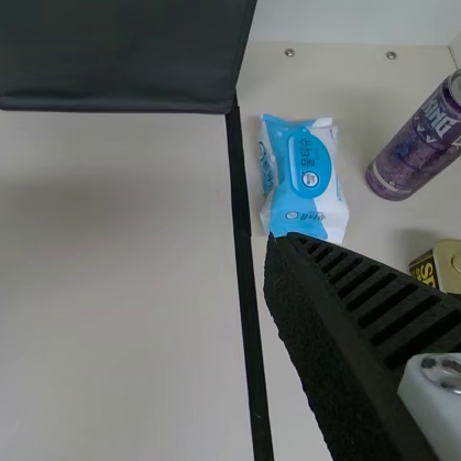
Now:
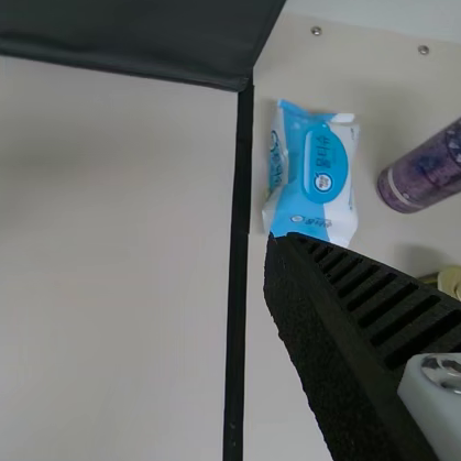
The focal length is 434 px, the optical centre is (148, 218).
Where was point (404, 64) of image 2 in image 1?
[374, 70]
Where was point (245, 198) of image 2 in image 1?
[244, 205]
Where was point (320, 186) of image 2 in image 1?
[308, 183]
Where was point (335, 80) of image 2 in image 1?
[312, 92]
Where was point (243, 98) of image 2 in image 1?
[230, 119]
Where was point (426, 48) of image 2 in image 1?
[393, 54]
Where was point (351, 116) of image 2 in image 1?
[329, 119]
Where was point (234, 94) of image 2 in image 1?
[221, 116]
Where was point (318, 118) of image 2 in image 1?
[299, 125]
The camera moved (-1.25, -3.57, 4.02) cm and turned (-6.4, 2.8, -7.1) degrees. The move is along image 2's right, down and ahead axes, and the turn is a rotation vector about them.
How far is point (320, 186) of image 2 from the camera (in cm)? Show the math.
Match in image 1: (308, 183)
Lens distortion: small
Without the rotation = (308, 183) rotated by (6.4, -2.8, 7.1) degrees = (292, 154)
Parallax in y = 154 - 186 = -32 px
Pixels from centre = 154 - 218 = -64 px
Depth = (focal length · move down - pixels from centre · move ahead) / parallax = (434 · (-3.57) - (-64) · 4.02) / (-32) = (-1549.38 - (-257.28)) / (-32) = -1292.1 / (-32) = 40.4 cm
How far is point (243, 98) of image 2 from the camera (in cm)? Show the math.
Match in image 1: (230, 119)
Lens distortion: small
Without the rotation = (230, 119) rotated by (6.4, -2.8, 7.1) degrees = (225, 78)
Parallax in y = 78 - 98 = -20 px
Pixels from centre = 78 - 218 = -140 px
Depth = (focal length · move down - pixels from centre · move ahead) / parallax = (434 · (-3.57) - (-140) · 4.02) / (-20) = (-1549.38 - (-562.8)) / (-20) = -986.58 / (-20) = 49.3 cm
